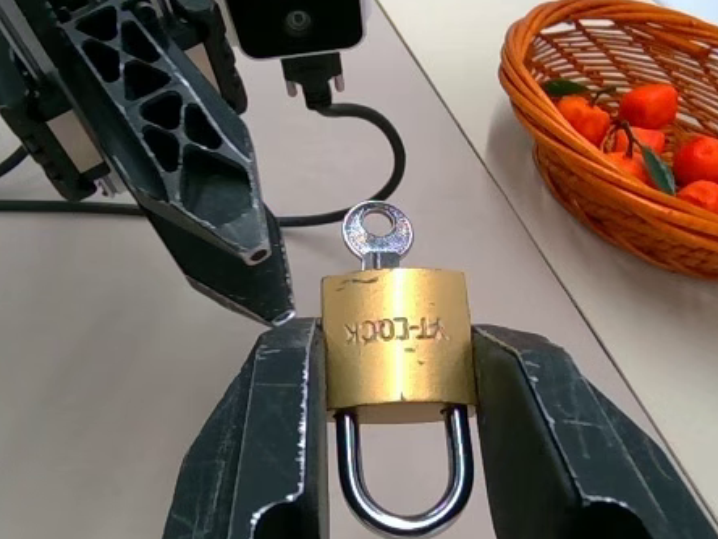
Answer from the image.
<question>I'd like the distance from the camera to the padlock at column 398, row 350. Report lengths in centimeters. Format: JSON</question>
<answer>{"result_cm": 9.5}</answer>
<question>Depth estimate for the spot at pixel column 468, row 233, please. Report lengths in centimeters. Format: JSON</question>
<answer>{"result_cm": 37.9}</answer>
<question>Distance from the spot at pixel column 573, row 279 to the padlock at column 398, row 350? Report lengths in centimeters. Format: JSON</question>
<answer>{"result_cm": 30.4}</answer>
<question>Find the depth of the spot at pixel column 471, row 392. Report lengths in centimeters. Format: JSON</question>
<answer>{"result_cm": 9.6}</answer>
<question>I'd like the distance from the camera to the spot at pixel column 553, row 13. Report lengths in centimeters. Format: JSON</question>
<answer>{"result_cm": 46.6}</answer>
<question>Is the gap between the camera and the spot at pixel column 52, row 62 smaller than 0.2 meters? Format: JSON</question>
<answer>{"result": true}</answer>
